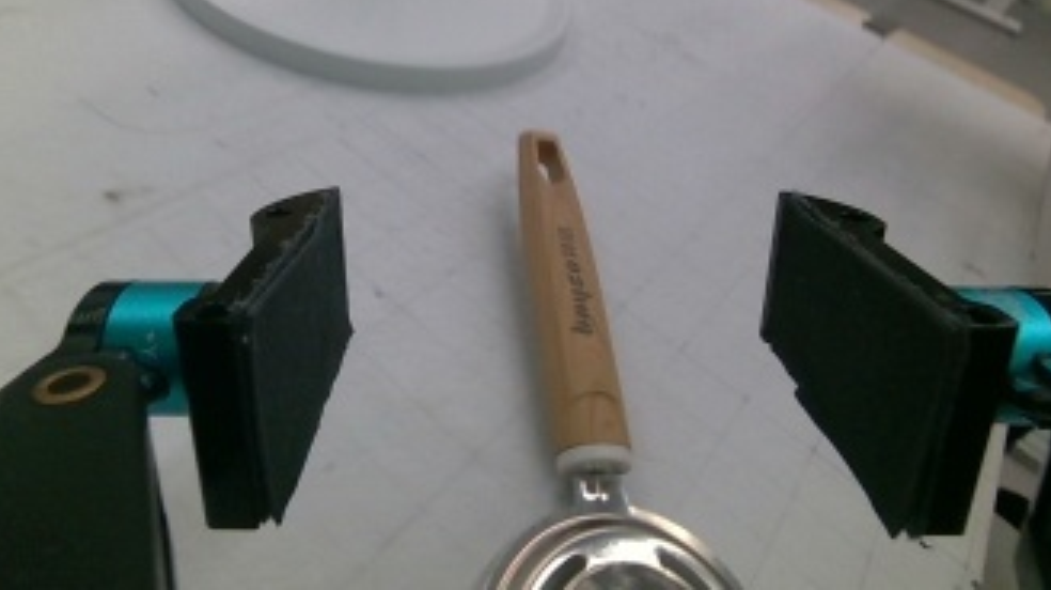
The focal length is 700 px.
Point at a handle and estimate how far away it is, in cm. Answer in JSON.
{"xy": [591, 437], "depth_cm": 17.6}
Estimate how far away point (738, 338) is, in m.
0.237
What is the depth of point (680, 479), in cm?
19.1
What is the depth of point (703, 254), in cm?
26.6
